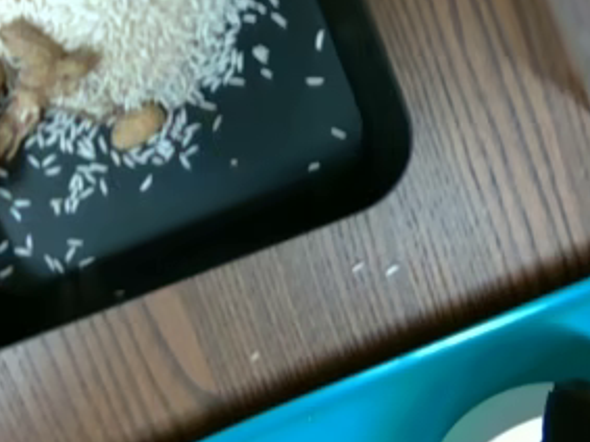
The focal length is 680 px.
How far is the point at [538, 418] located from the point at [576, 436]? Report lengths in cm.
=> 16.4 cm
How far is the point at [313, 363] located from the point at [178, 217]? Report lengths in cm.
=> 8.4 cm
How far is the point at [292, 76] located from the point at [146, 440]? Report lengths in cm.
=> 16.7 cm
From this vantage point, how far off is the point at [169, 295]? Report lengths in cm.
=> 27.9 cm
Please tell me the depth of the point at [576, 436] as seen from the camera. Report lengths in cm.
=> 9.5 cm
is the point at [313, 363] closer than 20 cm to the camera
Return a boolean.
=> false
